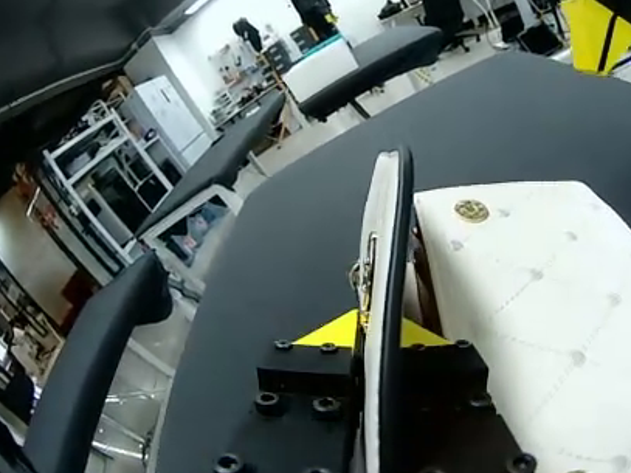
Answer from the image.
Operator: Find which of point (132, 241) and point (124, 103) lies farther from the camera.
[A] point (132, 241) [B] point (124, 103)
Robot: B
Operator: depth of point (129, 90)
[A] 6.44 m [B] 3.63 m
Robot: B
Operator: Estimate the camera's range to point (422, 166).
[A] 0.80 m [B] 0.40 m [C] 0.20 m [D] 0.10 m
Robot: B
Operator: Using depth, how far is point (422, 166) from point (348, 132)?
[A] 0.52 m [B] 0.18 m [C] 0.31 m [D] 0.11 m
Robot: C
